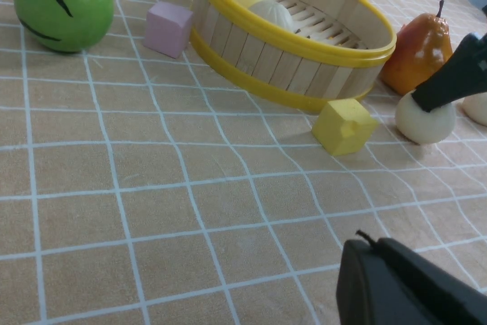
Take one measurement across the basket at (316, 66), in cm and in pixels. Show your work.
True span ≈ 18.2 cm
Edge pixels: (199, 55), (390, 55)
Apparent span = 390 - 199 = 191 px
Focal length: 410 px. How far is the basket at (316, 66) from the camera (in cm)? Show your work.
Depth = focal length · true span / apparent span = 410 · 18.2 / 191 = 39.1 cm
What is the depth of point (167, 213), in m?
0.26
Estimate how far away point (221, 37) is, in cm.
37.7
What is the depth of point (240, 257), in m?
0.25
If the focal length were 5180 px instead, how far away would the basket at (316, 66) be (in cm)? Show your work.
Depth = focal length · true span / apparent span = 5180 · 18.2 / 191 = 493.6 cm
